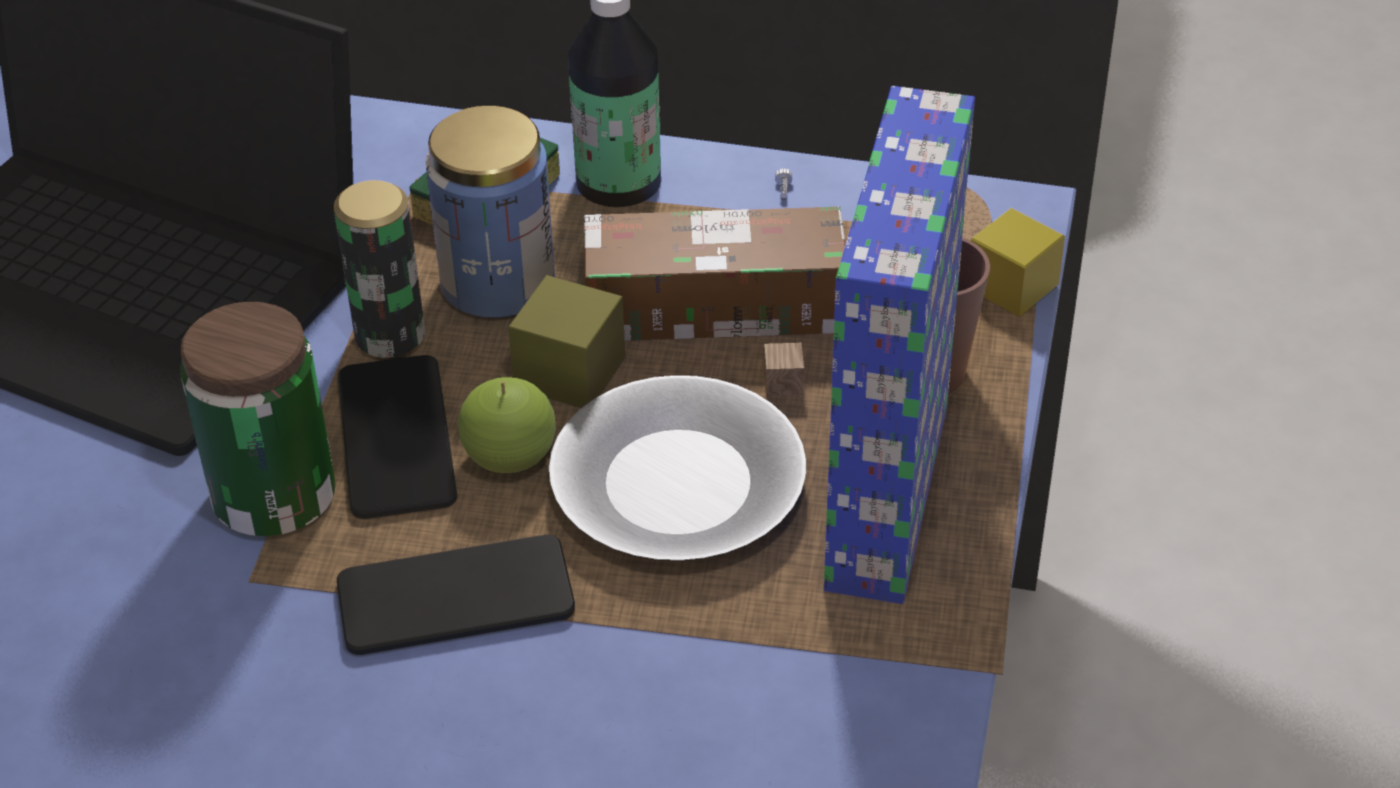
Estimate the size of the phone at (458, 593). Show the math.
Actual size: about 15.2 cm
Opposite edges: (341, 613), (568, 575)
Size in pixels = sqrt((568 - 341)^2 + (613 - 575)^2) = 230 px
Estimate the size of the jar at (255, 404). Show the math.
Actual size: about 16.3 cm
Opposite edges: (232, 304), (286, 532)
Size in pixels = sqrt((286 - 232)^2 + (532 - 304)^2) = 234 px
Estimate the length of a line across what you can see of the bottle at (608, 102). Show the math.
Actual size: about 6.8 cm
Opposite edges: (571, 104), (658, 101)
Size in pixels = sqrt((658 - 571)^2 + (104 - 101)^2) = 87 px
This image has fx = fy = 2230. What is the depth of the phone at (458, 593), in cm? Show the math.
Distance from the camera = focal length * actual size / size in pixels = 2230 * 15.2 / 230 = 147.4 cm
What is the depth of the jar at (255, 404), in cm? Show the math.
Distance from the camera = focal length * actual size / size in pixels = 2230 * 16.3 / 234 = 155.3 cm
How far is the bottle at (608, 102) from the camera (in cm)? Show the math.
Distance from the camera = focal length * actual size / size in pixels = 2230 * 6.8 / 87 = 174.3 cm
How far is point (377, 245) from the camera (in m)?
1.590
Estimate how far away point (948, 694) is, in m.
1.438
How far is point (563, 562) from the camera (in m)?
1.511
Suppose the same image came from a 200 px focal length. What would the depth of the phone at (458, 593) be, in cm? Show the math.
Distance from the camera = focal length * actual size / size in pixels = 200 * 15.2 / 230 = 13.2 cm
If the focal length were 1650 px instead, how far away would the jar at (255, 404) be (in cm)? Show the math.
Distance from the camera = focal length * actual size / size in pixels = 1650 * 16.3 / 234 = 114.9 cm
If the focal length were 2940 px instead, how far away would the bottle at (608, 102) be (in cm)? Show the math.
Distance from the camera = focal length * actual size / size in pixels = 2940 * 6.8 / 87 = 229.8 cm
